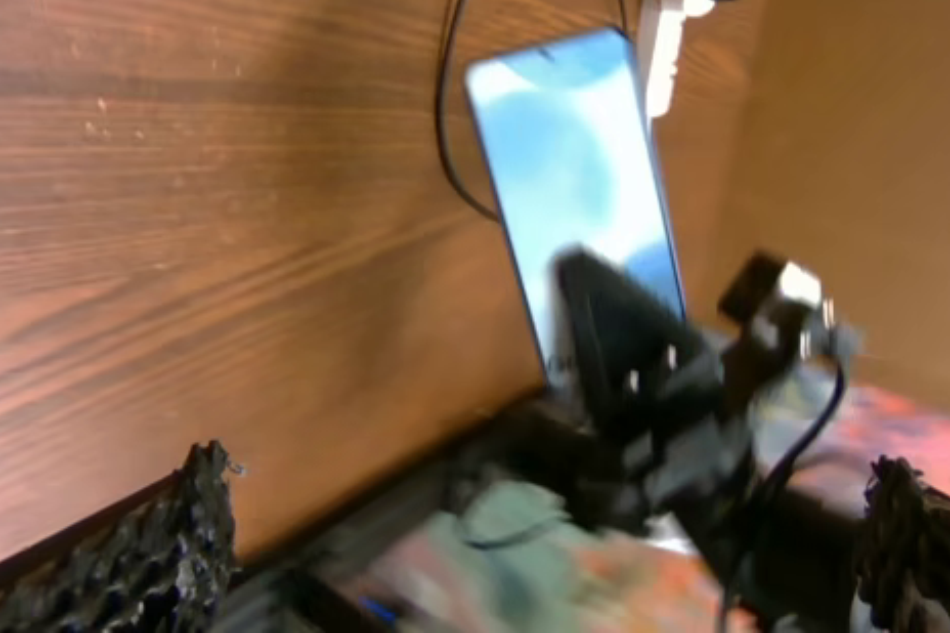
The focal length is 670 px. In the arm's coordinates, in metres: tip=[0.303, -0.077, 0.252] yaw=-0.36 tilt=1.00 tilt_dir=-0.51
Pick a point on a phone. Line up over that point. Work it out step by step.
Phone: pixel (557, 103)
Going straight down, the gripper lands: left of the image
Offset right in the image ≈ 0.196 m
Offset up in the image ≈ -0.026 m
Image right, in the arm's axes = (cos(yaw), sin(yaw)) = (cos(-0.36), sin(-0.36)) = (0.936, -0.352)
Image up, in the arm's axes = (-sin(yaw), cos(yaw)) = (0.352, 0.936)
Move = offset right × image right + offset up × image up = 0.196 × (0.936, -0.352) + (-0.026) × (0.352, 0.936) = (0.174, -0.093) m
Target = tip + move = (0.303, -0.077) + (0.174, -0.093) = (0.477, -0.170) m
Length of the move = √(0.174² + (-0.093)²) = 0.197 m
Lined up before the move (within 0.02 m)? 0.197 ≥ 0.02, so no
